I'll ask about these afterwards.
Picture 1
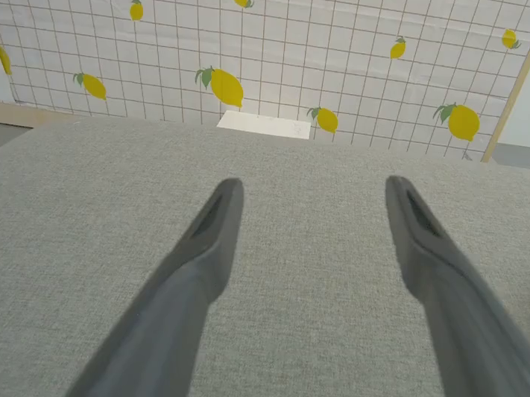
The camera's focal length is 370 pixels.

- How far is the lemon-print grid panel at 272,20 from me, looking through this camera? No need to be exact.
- 79 cm
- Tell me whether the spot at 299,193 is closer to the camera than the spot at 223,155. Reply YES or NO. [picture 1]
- YES
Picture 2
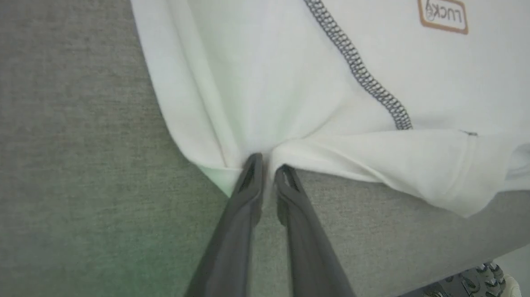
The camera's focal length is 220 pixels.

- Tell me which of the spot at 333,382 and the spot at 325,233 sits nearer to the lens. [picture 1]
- The spot at 333,382
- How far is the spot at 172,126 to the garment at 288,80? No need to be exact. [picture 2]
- 6 cm
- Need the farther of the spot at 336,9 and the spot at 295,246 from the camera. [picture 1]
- The spot at 336,9
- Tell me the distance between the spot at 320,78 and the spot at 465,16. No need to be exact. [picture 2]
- 13 cm
